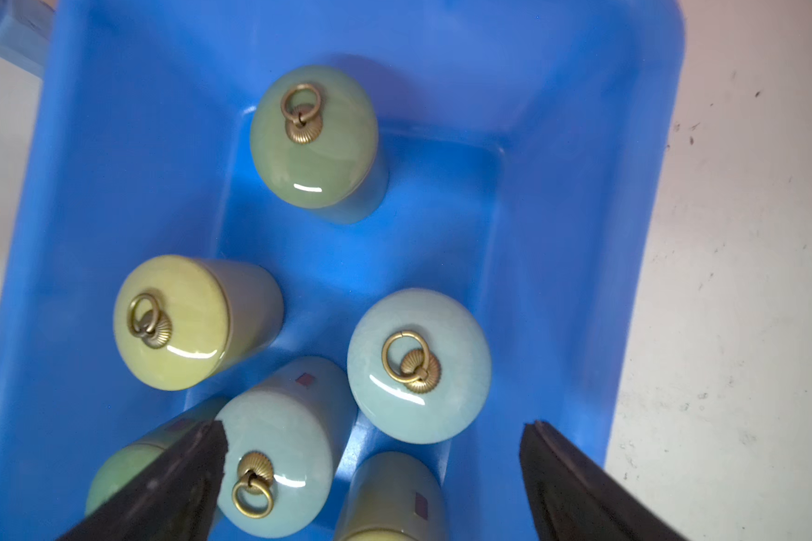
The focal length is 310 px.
TCP correction for the green-lidded canister at column 317, row 158: left 1.5 in, up 2.3 in
required lateral move for the yellow-lidded canister at column 197, row 314: left
the green-lidded canister at column 317, row 158 approach depth from the fingertips: 5.0 in
the yellow-lidded canister at column 197, row 314 depth from viewpoint: 7.4 in
